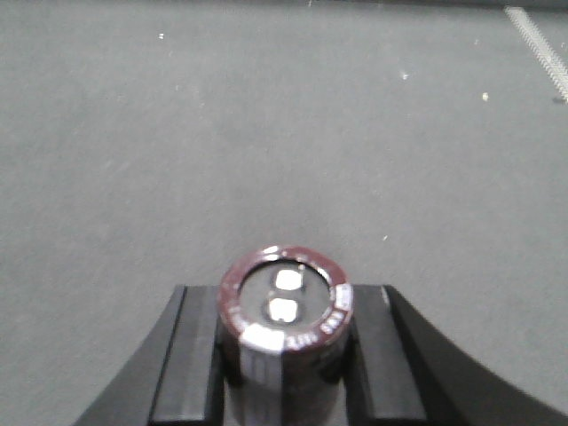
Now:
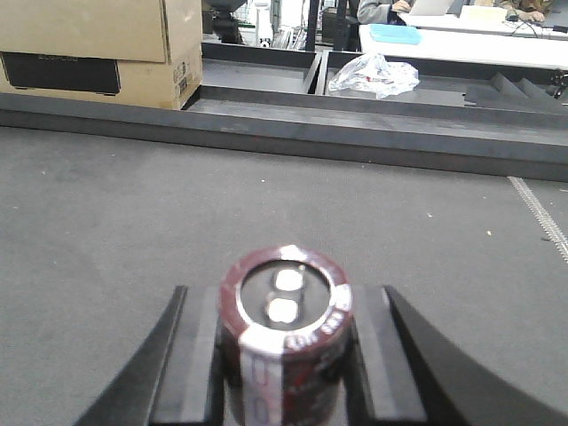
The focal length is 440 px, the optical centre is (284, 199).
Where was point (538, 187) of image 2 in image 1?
[545, 22]
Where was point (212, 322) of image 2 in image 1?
moved
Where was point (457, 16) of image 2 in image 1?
out of view
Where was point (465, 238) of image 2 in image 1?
[453, 107]
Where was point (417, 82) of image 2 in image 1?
out of view
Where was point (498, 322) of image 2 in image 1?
[503, 237]
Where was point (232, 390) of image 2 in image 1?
on the gripper
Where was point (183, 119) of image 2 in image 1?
out of view
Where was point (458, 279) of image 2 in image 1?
[446, 173]
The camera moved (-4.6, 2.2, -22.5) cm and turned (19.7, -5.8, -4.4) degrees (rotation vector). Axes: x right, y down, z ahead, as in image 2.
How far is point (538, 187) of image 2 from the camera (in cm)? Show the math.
In image 1: (545, 22)
Lens distortion: small
With the camera's turn undone = (545, 22) rotated by (-19.7, 5.8, 4.4) degrees = (596, 198)
Shift in x = 596 − 538 = 58 px
Pixels from centre = 596 − 284 = 312 px
Depth = (focal length × move right − pixels from centre × move ahead) ÷ shift = (440 × (-4.6) − 312 × (-22.5)) ÷ 58 = (-2024 − (-7020)) ÷ 58 = 4996 ÷ 58 = 86.1 cm
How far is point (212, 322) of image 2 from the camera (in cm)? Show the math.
In image 1: it moved, so can't triangulate
Depth ≈ 9.5 cm
